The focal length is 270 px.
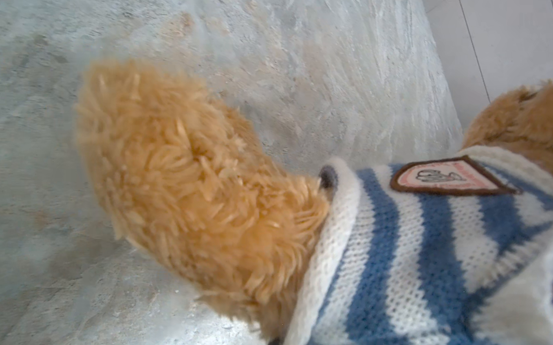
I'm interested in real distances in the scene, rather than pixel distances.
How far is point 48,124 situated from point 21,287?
0.088 m

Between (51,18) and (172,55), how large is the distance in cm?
7.4

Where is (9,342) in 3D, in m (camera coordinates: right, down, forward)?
(-0.137, 0.082, 0.139)

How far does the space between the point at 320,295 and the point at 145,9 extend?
0.240 metres

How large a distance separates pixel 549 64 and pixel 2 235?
0.787 metres

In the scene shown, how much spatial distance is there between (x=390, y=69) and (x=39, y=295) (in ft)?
1.577

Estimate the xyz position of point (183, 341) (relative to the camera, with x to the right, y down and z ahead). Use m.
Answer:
(-0.064, 0.110, 0.183)

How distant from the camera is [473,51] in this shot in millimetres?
590

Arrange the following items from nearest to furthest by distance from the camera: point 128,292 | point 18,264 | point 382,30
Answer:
point 18,264
point 128,292
point 382,30

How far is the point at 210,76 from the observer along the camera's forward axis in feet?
0.807

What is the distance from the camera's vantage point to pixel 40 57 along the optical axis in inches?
7.04

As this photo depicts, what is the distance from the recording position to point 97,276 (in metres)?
0.166

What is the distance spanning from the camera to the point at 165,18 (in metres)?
0.234

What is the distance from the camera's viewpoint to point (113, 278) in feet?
0.560

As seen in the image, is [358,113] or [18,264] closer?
[18,264]

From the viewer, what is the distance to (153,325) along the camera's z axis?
0.577 ft

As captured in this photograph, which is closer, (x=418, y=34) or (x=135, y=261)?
(x=135, y=261)

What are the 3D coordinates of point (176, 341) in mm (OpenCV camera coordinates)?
(-68, 108, 181)

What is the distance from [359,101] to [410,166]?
10.80 inches

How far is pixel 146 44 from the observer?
0.720ft

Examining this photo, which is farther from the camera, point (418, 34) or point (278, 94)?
point (418, 34)

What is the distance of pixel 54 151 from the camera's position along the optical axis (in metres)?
0.170

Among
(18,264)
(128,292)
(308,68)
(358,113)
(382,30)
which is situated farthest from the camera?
(382,30)
